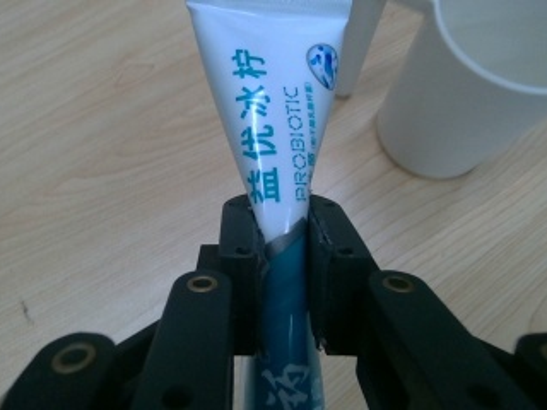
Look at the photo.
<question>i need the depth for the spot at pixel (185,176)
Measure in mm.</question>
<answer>241 millimetres.</answer>
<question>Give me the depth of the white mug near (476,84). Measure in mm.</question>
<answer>158 millimetres.</answer>
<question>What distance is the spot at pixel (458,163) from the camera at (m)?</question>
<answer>0.215 metres.</answer>
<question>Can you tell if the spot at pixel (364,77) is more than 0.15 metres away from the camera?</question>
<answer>Yes.</answer>
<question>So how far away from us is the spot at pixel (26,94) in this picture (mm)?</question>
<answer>259 millimetres.</answer>
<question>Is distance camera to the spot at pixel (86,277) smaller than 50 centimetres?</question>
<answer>Yes.</answer>
